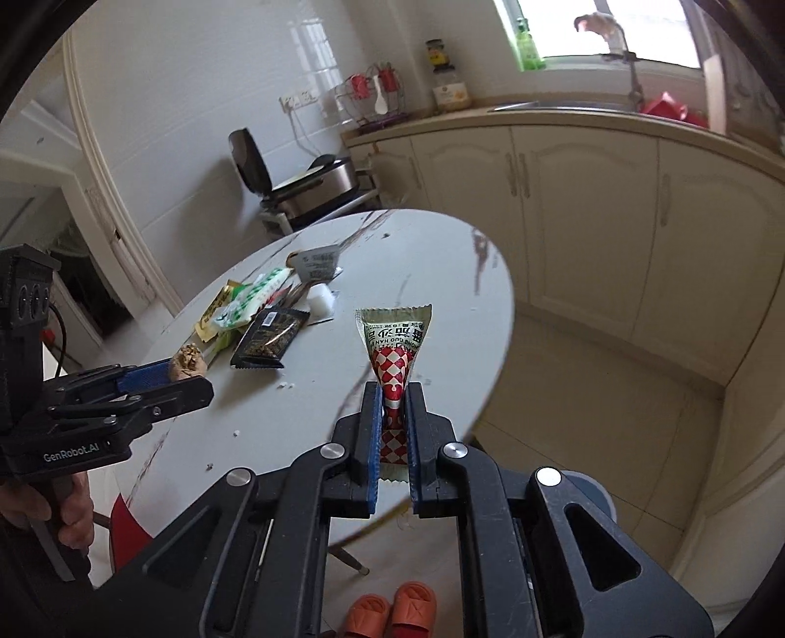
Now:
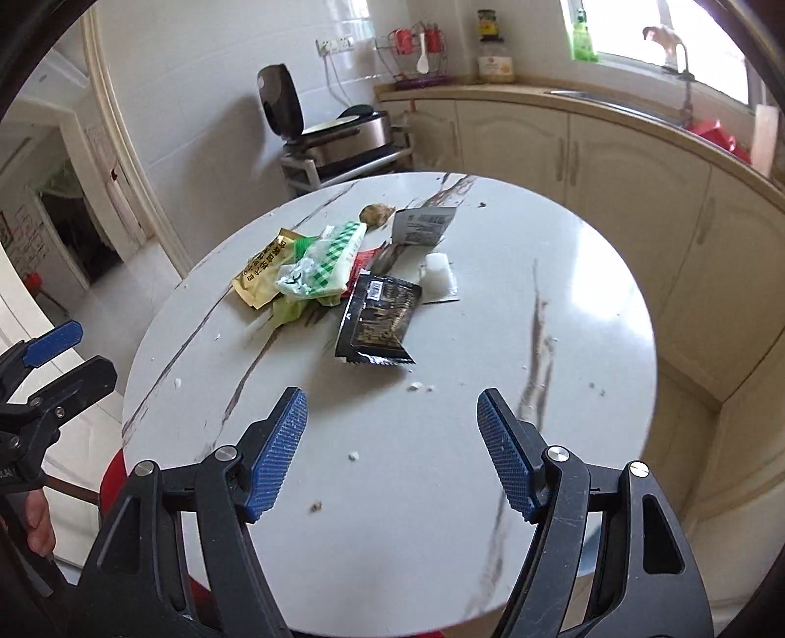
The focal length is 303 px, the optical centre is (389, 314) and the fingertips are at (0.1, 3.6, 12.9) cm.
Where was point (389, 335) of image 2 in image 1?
[263, 348]
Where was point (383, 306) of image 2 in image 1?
[271, 329]
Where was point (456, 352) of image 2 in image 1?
[317, 358]
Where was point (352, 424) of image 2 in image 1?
[241, 412]
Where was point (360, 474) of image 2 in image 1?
[239, 445]
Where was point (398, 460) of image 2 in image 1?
[260, 435]
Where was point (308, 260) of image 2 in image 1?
[236, 302]
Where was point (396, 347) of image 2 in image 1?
[268, 356]
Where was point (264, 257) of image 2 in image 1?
[215, 303]
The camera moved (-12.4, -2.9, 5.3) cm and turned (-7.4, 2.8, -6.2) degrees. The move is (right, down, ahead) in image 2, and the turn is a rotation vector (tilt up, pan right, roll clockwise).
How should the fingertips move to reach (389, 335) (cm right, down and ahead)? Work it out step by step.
In image 1: (263, 348)
Lens distortion: small
Corrected for the turn = (263, 348) rotated by (7.4, -2.8, 6.2) degrees = (245, 294)
Disparity in x = 245 - 389 = -144 px
Pixels from centre = 245 - 389 = -144 px
Depth = (focal length · move right - pixels from centre · move ahead) / disparity = (303 · (-12.4) - (-144) · 5.3) / (-144) = (-3757.2 - (-763.2)) / (-144) = -2994 / (-144) = 20.8 cm
Right of the camera = (x - centre x) · depth / focal length = (389 - 389) · 20.8 / 303 = 0.0 cm
Down from the camera = (y - centre y) · depth / focal length = (335 - 314) · 20.8 / 303 = 1.4 cm
Offset = (right, down, depth) - fingertips = (0.0, 1.4, 20.8) - (0.1, 3.6, 12.9) = (-0.1, -2.2, 7.9) cm
Between the fingers? no
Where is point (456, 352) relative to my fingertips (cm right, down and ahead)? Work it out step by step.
In image 1: (317, 358)
Lens distortion: small
Corrected for the turn = (317, 358) rotated by (7.4, -2.8, 6.2) degrees = (300, 310)
Disparity in x = 300 - 456 = -156 px
Pixels from centre = 300 - 389 = -89 px
Depth = (focal length · move right - pixels from centre · move ahead) / disparity = (303 · (-12.4) - (-89) · 5.3) / (-156) = (-3757.2 - (-471.7)) / (-156) = -3285.5 / (-156) = 21.1 cm
Right of the camera = (x - centre x) · depth / focal length = (456 - 389) · 21.1 / 303 = 4.7 cm
Down from the camera = (y - centre y) · depth / focal length = (352 - 314) · 21.1 / 303 = 2.6 cm
Offset = (right, down, depth) - fingertips = (4.7, 2.6, 21.1) - (0.1, 3.6, 12.9) = (4.6, -1.0, 8.2) cm
Between the fingers? no
